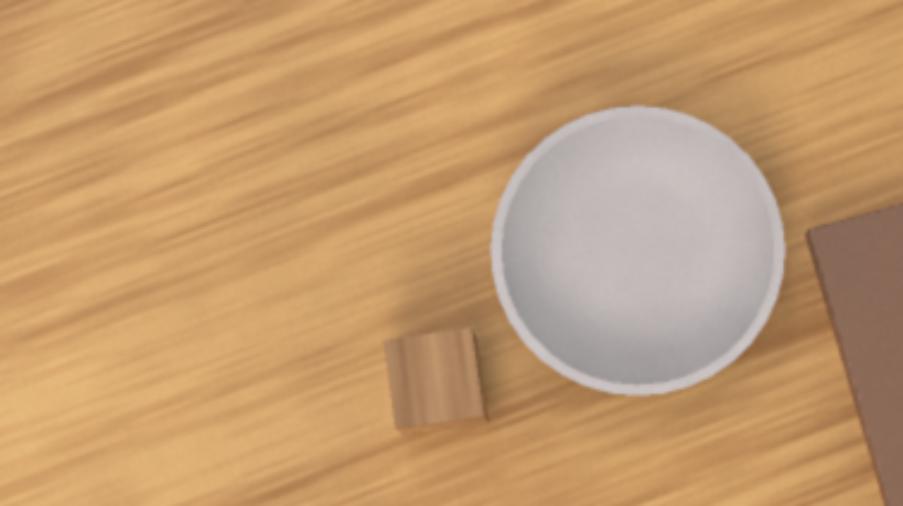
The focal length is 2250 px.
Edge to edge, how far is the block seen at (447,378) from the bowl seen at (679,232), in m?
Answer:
0.011
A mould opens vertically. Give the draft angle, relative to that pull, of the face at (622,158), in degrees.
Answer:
50
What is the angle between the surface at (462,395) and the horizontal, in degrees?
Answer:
0
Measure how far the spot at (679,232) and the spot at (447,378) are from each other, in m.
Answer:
0.085
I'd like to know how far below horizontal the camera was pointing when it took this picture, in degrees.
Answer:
79
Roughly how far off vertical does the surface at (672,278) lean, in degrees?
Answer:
90
